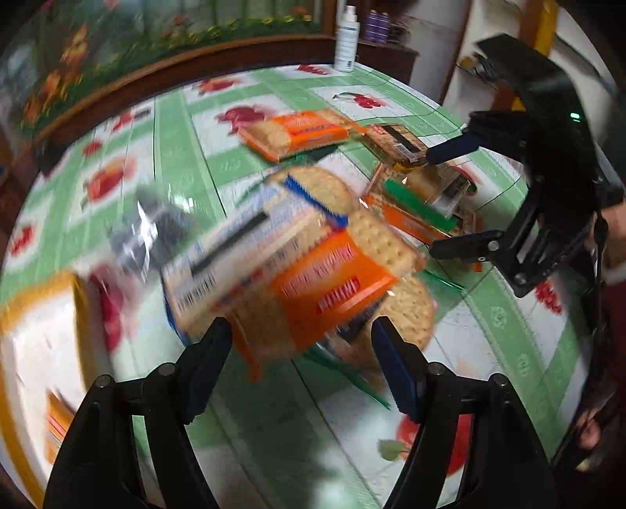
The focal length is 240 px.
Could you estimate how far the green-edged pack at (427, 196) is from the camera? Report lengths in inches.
about 6.9in
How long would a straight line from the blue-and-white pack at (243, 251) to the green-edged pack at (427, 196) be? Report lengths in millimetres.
about 150mm
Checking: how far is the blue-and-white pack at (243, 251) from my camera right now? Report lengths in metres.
about 0.131m
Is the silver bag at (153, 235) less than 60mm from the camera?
no
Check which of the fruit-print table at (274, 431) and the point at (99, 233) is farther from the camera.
the point at (99, 233)
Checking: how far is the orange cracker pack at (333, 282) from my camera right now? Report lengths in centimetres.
about 12.5cm
